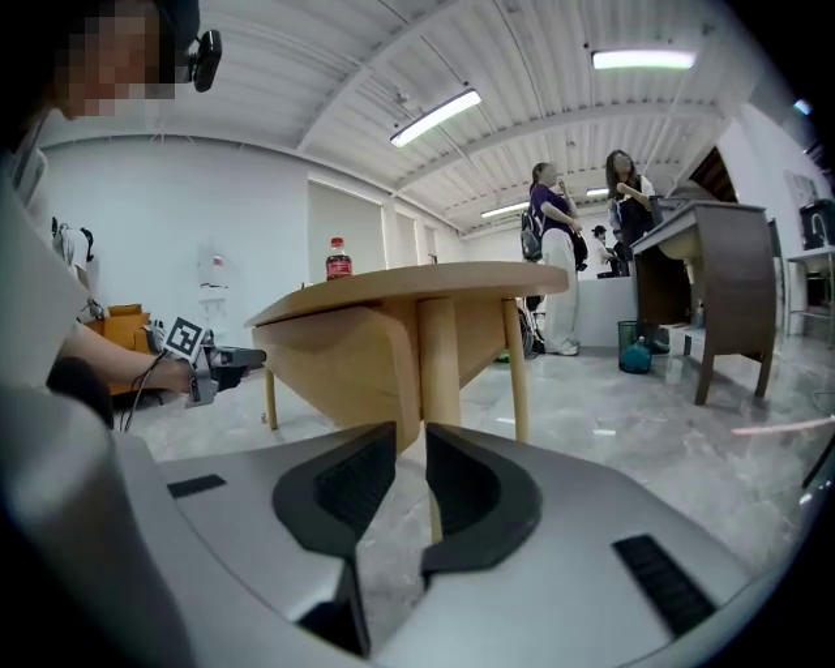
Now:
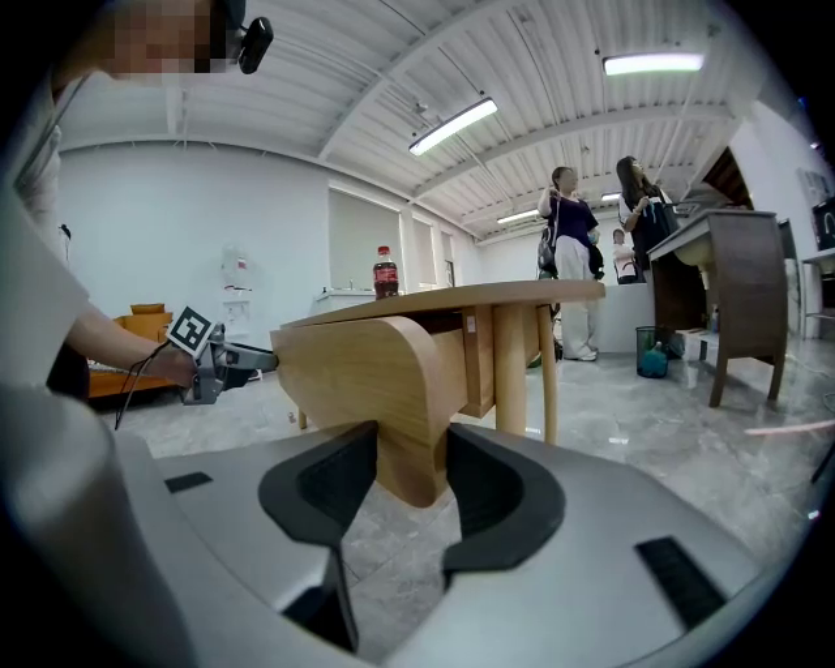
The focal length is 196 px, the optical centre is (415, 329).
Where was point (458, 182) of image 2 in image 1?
[441, 174]
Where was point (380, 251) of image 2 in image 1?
[333, 243]
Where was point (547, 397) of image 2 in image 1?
[517, 394]
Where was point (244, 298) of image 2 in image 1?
[220, 295]
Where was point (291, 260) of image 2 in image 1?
[268, 255]
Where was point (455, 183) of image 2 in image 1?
[439, 176]
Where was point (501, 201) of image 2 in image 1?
[485, 195]
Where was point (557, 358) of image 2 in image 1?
[537, 352]
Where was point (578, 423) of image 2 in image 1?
[556, 422]
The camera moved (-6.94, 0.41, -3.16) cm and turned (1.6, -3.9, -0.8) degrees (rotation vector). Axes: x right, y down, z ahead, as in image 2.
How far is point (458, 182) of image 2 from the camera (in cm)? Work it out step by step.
Same point in image 1: (441, 174)
Lens distortion: too large to triangulate
Estimated depth ≈ 316.0 cm
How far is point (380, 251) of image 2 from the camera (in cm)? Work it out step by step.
Same point in image 1: (333, 243)
Lens distortion: too large to triangulate
Estimated depth ≈ 45.4 cm
